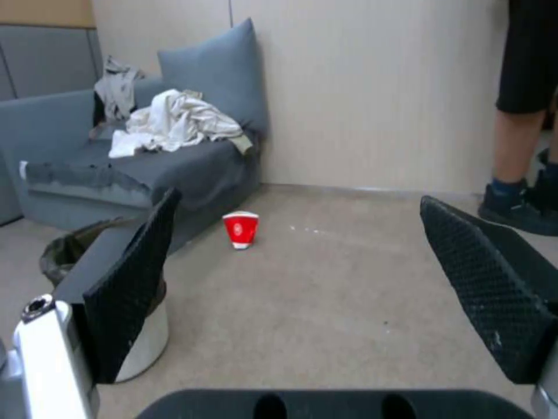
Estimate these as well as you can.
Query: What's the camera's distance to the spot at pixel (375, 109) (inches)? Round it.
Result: Its depth is about 53in.
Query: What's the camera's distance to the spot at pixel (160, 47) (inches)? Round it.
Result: Its depth is about 74in.
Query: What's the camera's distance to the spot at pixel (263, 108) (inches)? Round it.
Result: Its depth is about 61in.
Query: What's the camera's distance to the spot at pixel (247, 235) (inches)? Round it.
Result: Its depth is about 45in.
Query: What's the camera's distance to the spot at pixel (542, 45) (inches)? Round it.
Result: Its depth is about 32in.
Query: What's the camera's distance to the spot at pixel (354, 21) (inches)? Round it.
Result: Its depth is about 51in.
